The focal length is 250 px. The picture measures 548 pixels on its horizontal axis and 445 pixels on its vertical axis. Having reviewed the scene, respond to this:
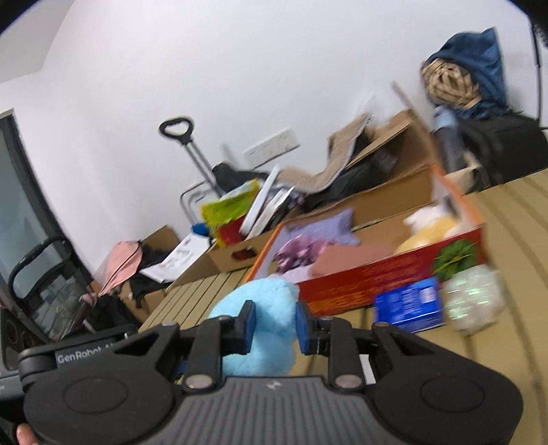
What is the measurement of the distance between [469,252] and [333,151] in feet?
1.658

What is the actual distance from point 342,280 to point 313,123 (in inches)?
33.62

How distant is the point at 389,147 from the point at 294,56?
0.597m

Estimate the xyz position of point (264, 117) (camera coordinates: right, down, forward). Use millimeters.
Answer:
(-45, -555, 992)

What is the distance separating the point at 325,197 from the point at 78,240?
5.993ft

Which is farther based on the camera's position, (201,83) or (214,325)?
(201,83)

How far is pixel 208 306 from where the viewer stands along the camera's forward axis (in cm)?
55.4

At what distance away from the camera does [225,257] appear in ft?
2.053

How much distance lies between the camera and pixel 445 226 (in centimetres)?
25.3

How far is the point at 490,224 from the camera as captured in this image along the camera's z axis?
275 mm

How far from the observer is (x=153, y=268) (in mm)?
1048

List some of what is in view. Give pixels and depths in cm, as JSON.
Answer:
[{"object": "open red box", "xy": [360, 284], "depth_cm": 28.4}, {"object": "blue carton", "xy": [407, 304], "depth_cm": 24.1}]

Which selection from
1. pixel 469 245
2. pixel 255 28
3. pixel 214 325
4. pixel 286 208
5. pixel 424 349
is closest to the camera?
pixel 424 349

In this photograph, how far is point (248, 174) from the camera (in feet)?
3.135

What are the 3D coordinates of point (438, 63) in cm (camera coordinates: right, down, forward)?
(52.9, -59.7, 53.1)

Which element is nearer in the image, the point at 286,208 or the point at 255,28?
the point at 286,208

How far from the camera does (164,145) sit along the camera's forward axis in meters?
1.220

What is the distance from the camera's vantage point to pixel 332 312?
326 mm
